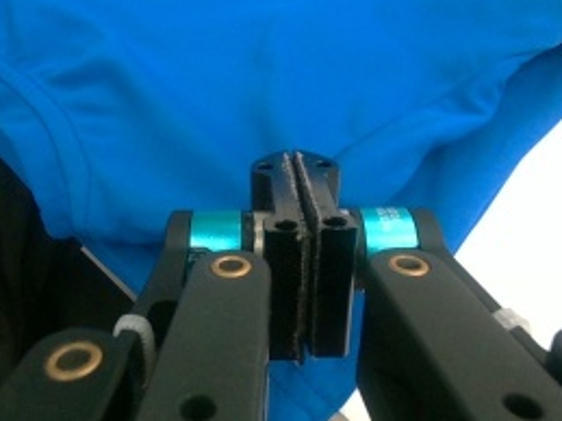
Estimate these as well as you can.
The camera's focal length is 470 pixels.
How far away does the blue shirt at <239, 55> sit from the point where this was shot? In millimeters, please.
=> Approximately 192mm.
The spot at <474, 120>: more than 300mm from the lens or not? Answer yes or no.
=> No.
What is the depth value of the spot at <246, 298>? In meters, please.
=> That's 0.066m.
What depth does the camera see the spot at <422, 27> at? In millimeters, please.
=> 196mm from the camera.
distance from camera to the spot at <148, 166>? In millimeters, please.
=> Estimated at 169mm.
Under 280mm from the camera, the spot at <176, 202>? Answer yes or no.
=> Yes.
